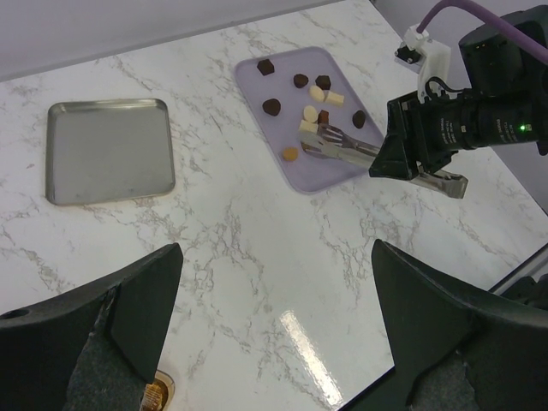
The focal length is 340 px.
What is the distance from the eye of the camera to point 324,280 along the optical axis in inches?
20.88

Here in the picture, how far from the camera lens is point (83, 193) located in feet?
1.662

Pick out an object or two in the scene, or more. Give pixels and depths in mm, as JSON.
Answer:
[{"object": "chocolate", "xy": [271, 106], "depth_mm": 617}, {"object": "lilac tray", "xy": [342, 171], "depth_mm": 613}, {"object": "table", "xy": [274, 325], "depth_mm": 489}]

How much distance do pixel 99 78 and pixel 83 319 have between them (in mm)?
635

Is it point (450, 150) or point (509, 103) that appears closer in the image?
point (509, 103)

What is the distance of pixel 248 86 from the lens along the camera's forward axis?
64.4 cm

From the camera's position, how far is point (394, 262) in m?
0.120

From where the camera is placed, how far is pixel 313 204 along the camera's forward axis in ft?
1.896

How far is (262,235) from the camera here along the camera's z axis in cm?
53.8

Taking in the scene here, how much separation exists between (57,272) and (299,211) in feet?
1.203

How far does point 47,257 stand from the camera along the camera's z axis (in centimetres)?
46.3

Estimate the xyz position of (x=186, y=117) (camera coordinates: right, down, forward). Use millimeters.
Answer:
(-164, -159, 593)

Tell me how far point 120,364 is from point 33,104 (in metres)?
0.617

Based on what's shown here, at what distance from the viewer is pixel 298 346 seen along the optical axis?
48.5 centimetres

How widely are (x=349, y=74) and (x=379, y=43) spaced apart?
14.1 centimetres

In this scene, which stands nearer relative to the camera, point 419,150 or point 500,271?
point 419,150

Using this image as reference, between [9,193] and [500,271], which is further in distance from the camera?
[500,271]

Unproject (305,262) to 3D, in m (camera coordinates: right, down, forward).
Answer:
(0.042, 0.088, 0.536)
